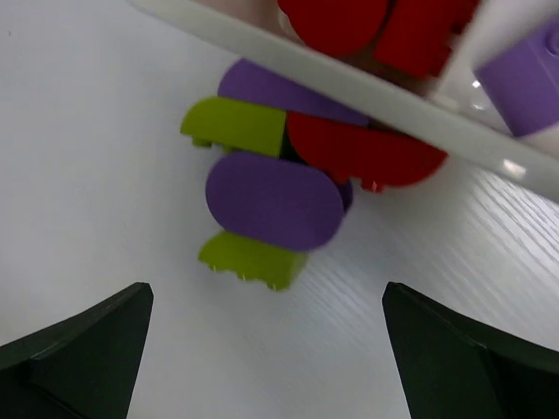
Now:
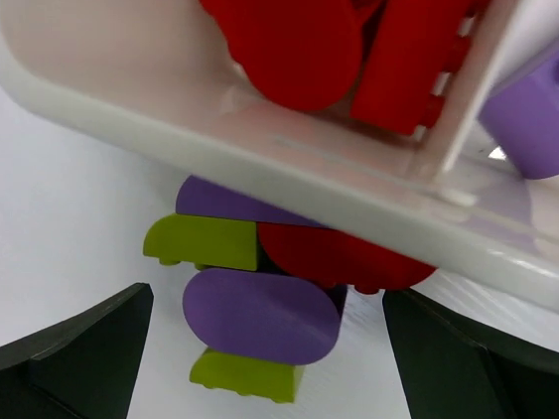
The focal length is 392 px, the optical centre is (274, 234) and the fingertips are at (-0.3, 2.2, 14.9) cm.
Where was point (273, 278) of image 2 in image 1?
[292, 167]
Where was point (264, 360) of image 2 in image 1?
[269, 245]
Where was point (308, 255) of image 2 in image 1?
[326, 147]
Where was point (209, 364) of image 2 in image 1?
[218, 246]
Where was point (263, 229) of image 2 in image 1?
[292, 120]
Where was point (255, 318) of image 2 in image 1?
[269, 202]
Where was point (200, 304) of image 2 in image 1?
[222, 185]
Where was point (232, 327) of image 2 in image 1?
[247, 209]
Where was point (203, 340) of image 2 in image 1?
[218, 220]
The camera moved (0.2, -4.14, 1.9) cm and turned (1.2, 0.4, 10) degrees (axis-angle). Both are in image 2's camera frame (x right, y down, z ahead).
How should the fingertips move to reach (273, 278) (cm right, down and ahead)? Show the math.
In image 1: (292, 167)
Lens distortion: small
With the camera's turn undone = (292, 167) rotated by (-1.2, -0.4, -10) degrees = (278, 174)
Parallax in y = 174 - 278 = -104 px
Pixels from centre = 174 - 234 = -60 px
Depth = (focal length * move down - pixels from centre * move ahead) / parallax = (392 * (-4.14) - (-60) * 1.9) / (-104) = (-1622.88 - (-114)) / (-104) = -1508.88 / (-104) = 14.5 cm
Right of the camera = (x - centre x) * depth / focal length = (273 - 274) * 14.5 / 392 = 0.0 cm
Down from the camera = (y - centre y) * depth / focal length = (278 - 234) * 14.5 / 392 = 1.6 cm
From the fingertips = (right, down, depth) - fingertips = (0.0, 1.6, 14.5) - (-0.3, 2.2, 14.9) = (0.3, -0.6, -0.4) cm
Between the fingers? yes
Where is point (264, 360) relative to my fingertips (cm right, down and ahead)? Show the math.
In image 1: (269, 245)
Lens distortion: small
With the camera's turn undone = (269, 245) rotated by (-1.2, -0.4, -10) degrees = (269, 254)
Parallax in y = 254 - 360 = -106 px
Pixels from centre = 254 - 234 = 20 px
Depth = (focal length * move down - pixels from centre * move ahead) / parallax = (392 * (-4.14) - 20 * 1.9) / (-106) = (-1622.88 - 38) / (-106) = -1660.88 / (-106) = 15.7 cm
Right of the camera = (x - centre x) * depth / focal length = (264 - 274) * 15.7 / 392 = -0.4 cm
Down from the camera = (y - centre y) * depth / focal length = (360 - 234) * 15.7 / 392 = 5.0 cm
From the fingertips = (right, down, depth) - fingertips = (-0.4, 5.0, 15.7) - (-0.3, 2.2, 14.9) = (-0.1, 2.8, 0.8) cm
Between the fingers? no
